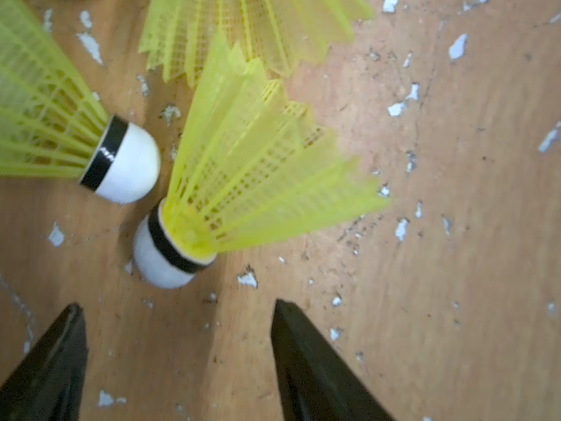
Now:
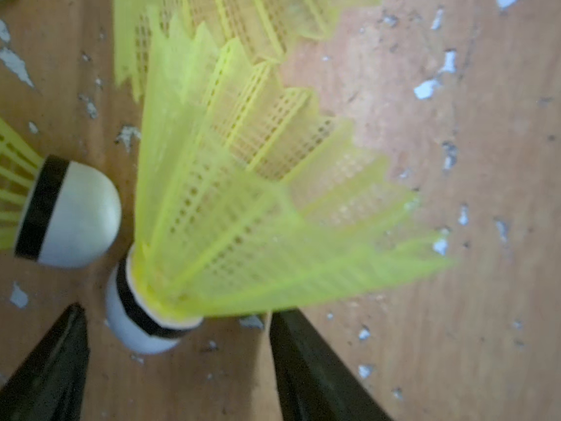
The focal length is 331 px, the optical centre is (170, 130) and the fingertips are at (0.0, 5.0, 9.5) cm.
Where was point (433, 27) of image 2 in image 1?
[404, 65]
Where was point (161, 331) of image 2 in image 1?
[180, 262]
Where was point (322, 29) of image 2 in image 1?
[318, 55]
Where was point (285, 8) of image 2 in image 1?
[293, 35]
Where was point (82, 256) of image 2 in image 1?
[129, 193]
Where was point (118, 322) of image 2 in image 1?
[144, 256]
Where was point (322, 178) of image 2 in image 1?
[315, 165]
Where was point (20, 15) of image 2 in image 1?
[101, 10]
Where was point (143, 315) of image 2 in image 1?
[169, 246]
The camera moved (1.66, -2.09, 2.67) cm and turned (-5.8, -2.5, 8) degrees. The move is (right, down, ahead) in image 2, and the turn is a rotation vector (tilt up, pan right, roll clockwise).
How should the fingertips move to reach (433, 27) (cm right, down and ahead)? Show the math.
Same point in image 1: (404, 65)
Lens distortion: small
With the camera's turn undone = (404, 65) rotated by (5.8, 2.5, -8) degrees = (420, -9)
Shift in y = -9 − 27 = -36 px
Pixels from centre = -9 − 130 = -139 px
Depth = (focal length × move down − pixels from centre × move ahead) / shift = (331 × (-2.09) − (-139) × 2.67) / (-36) = (-691.79 − (-371.13)) / (-36) = -320.66 / (-36) = 8.9 cm
Right of the camera ≈ 7.1 cm
Down from the camera ≈ -2.6 cm
From the fingertips = (right, down, depth) − fingertips = (7.1, -2.6, 8.9) − (0.0, 5.0, 9.5) = (7.1, -7.6, -0.6) cm
Between the fingers? no
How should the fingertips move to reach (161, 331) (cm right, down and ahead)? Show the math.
Same point in image 1: (180, 262)
Lens distortion: small
With the camera's turn undone = (180, 262) rotated by (5.8, 2.5, -8) degrees = (209, 221)
Shift in y = 221 − 331 = -110 px
Pixels from centre = 221 − 130 = 91 px
Depth = (focal length × move down − pixels from centre × move ahead) / shift = (331 × (-2.09) − 91 × 2.67) / (-110) = (-691.79 − 242.97) / (-110) = -934.76 / (-110) = 8.5 cm
Right of the camera ≈ -0.2 cm
Down from the camera ≈ 4.8 cm
From the fingertips = (right, down, depth) − fingertips = (-0.2, 4.8, 8.5) − (0.0, 5.0, 9.5) = (-0.2, -0.2, -1.0) cm
Between the fingers? yes
